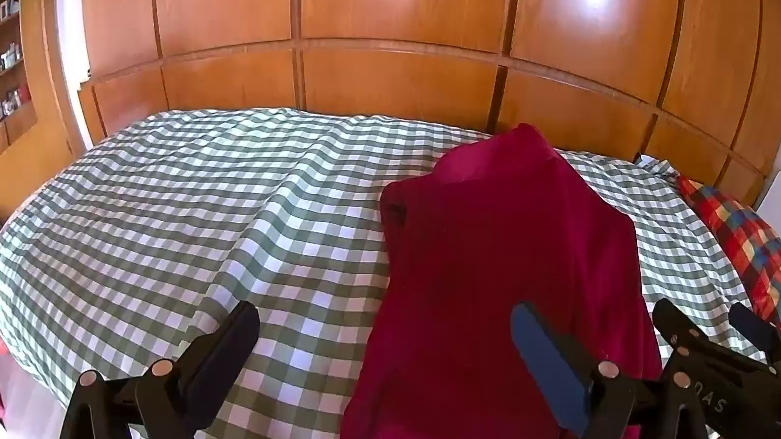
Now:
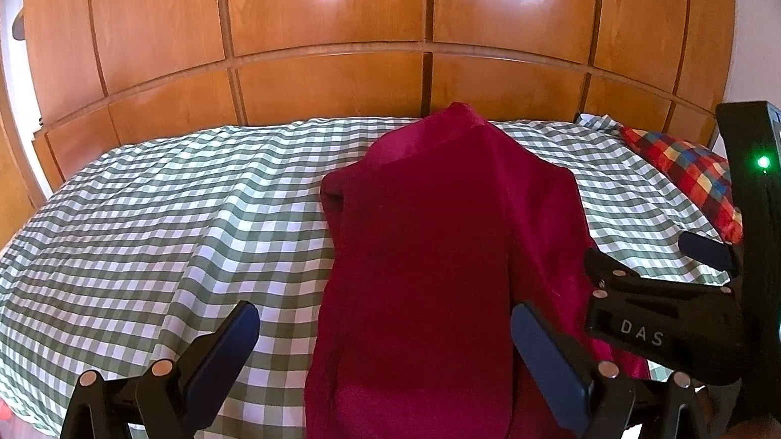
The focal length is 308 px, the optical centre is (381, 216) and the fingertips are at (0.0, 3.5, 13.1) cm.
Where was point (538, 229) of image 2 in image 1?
[595, 278]
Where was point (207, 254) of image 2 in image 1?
[250, 249]
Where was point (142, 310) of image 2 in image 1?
[170, 295]
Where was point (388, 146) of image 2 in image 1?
[456, 162]
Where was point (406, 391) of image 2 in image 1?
[450, 437]
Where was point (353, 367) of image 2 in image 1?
[397, 402]
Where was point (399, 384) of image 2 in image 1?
[444, 429]
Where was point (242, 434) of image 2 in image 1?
out of view
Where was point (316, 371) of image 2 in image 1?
[358, 401]
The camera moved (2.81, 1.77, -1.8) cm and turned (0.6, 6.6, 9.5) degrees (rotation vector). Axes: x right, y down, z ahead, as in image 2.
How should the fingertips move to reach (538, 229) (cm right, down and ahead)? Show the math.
In image 1: (595, 278)
Lens distortion: too large to triangulate
Depth ≈ 26.5 cm
Right of the camera ≈ 14.9 cm
Down from the camera ≈ 1.1 cm
From the fingertips = (right, down, depth) - fingertips = (14.9, 1.1, 26.5) - (0.0, 3.5, 13.1) = (14.9, -2.4, 13.4) cm
Between the fingers? no
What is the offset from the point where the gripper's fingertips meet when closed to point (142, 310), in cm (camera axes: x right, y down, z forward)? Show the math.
In image 1: (170, 295)
Lens distortion: noticeable, but triangulation still works here
Corrected for the turn = (170, 295) rotated by (-0.6, -6.6, -9.5) degrees = (131, 346)
Disparity in y = 346 - 310 = 36 px
Pixels from centre = 346 - 216 = 130 px
Depth = (focal length * move down - pixels from centre * move ahead) / disparity = (308 * 1.77 - 130 * (-1.8)) / 36 = (545.16 - (-234)) / 36 = 779.16 / 36 = 21.6 cm
Right of the camera ≈ -22.6 cm
Down from the camera ≈ 8.8 cm
From the fingertips = (right, down, depth) - fingertips = (-22.6, 8.8, 21.6) - (0.0, 3.5, 13.1) = (-22.6, 5.3, 8.5) cm
Between the fingers? no
